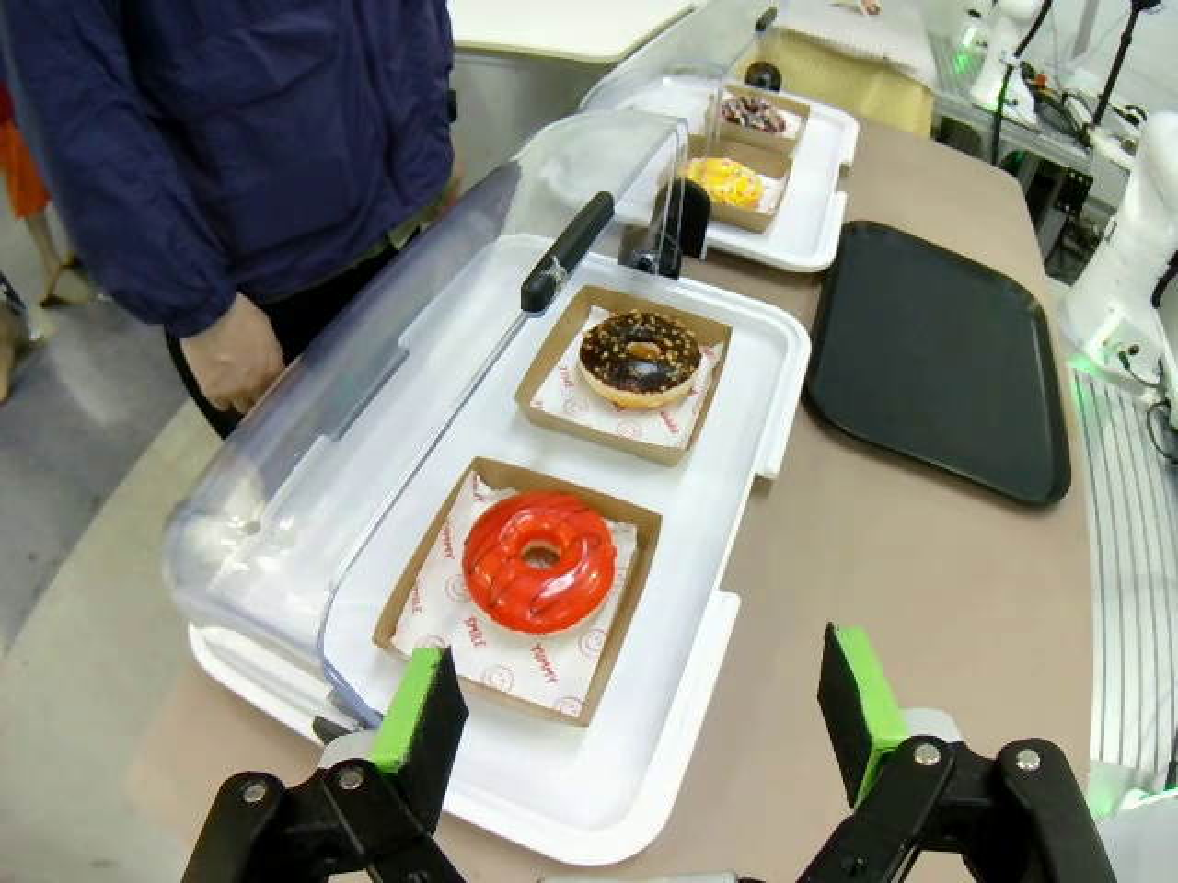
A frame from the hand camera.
- estimated 3D distance, the red donut @ (534, 598) to the shallow brown cardboard tray @ (497, 473): 10cm
- camera proximity the shallow brown cardboard tray @ (497, 473) vs the white tray @ (582, 795): the white tray
- 3D distance between the white tray @ (582, 795) and the black tray @ (930, 366): 48cm
